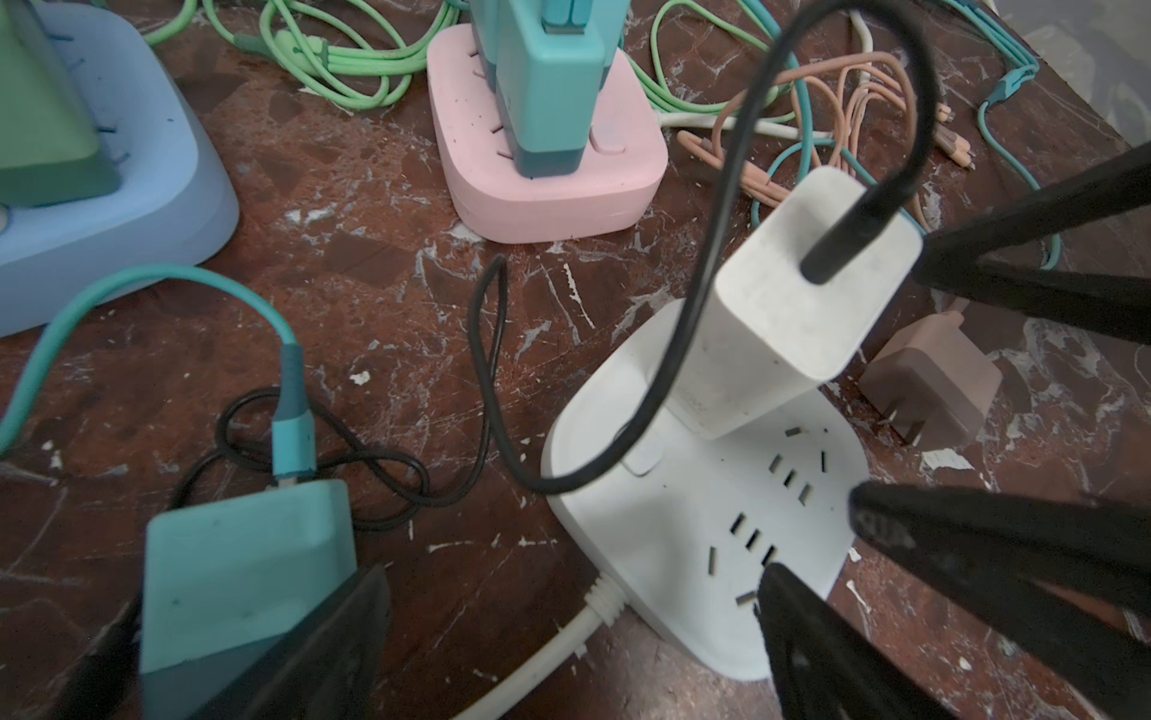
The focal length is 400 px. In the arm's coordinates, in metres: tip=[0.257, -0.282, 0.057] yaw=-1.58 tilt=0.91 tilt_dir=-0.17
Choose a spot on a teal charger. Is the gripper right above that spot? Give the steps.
Teal charger: at (249, 558)
Spot straight below the gripper: (539, 581)
Error right in the picture ≈ -0.077 m
Error up in the picture ≈ 0.007 m
Picture right, in the arm's axes = (cos(yaw), sin(yaw)) = (cos(-1.58), sin(-1.58)) = (-0.009, -1.000)
Picture up, in the arm's axes = (-sin(yaw), cos(yaw)) = (1.000, -0.009)
Move = error right · picture right + error up · picture up = -0.077 · (-0.009, -1.000) + 0.007 · (1.000, -0.009) = (0.008, 0.077) m
New position = tip + move = (0.257, -0.282) + (0.008, 0.077) = (0.265, -0.205) m
Distance to move = √(0.008² + 0.077²) = 0.077 m
Lined up (within 0.02 m)? 0.077 ≥ 0.02, so no
